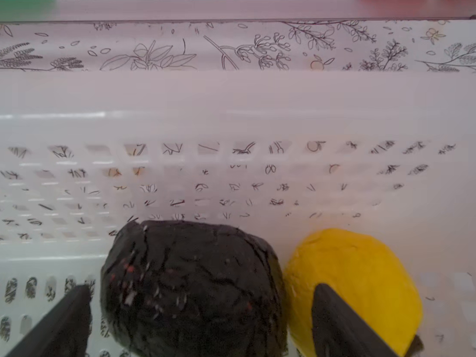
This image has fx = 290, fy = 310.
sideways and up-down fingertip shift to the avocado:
left: 0.2 centimetres; down: 0.1 centimetres
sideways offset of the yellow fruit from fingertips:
right: 6.1 centimetres
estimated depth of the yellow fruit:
10.8 centimetres
